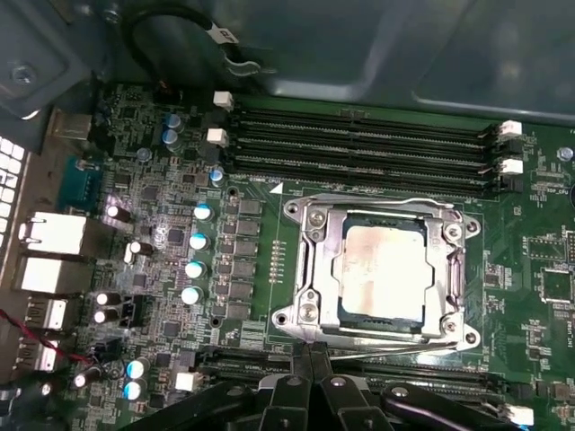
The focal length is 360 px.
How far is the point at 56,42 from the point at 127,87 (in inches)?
2.90

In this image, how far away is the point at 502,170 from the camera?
177 mm

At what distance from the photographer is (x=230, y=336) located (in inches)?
6.93

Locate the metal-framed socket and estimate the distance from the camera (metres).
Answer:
[311,269], 0.177 metres

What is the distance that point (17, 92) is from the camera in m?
0.130

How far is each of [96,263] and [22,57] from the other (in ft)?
0.322

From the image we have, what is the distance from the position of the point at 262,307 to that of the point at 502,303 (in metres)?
0.122

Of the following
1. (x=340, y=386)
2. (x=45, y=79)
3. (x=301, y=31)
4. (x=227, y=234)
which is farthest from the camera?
(x=227, y=234)

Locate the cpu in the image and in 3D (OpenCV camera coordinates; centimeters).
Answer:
[380, 271], at (4.6, 2.5, 17.4)

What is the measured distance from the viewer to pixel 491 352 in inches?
6.92

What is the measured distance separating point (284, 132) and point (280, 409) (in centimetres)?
13.8

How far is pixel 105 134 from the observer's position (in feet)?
0.603

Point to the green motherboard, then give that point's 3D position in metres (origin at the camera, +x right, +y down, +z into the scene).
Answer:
(161, 259), at (-0.064, 0.020, 0.182)

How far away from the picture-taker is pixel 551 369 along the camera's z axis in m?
0.175

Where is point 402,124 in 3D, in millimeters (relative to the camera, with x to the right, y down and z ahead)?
(63, -52, 193)

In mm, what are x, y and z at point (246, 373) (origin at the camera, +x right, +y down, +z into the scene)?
(-19, 74, 170)

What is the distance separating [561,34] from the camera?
13.8cm

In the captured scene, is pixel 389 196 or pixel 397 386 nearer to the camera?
pixel 397 386

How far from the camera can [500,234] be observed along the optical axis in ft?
0.613

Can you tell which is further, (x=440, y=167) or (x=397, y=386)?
(x=440, y=167)
